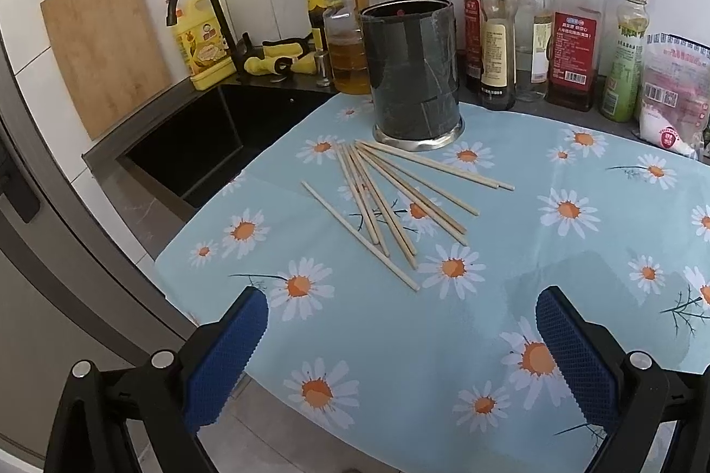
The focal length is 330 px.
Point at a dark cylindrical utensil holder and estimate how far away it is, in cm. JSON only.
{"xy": [412, 93], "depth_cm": 35.3}
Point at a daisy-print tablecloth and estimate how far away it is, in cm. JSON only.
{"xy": [456, 331], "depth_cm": 23.0}
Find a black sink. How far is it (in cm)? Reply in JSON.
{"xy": [195, 147], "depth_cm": 70.4}
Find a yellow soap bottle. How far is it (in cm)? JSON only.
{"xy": [201, 50], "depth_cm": 65.2}
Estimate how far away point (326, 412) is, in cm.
19.3
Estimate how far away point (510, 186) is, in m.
0.332
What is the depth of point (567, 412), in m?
0.170
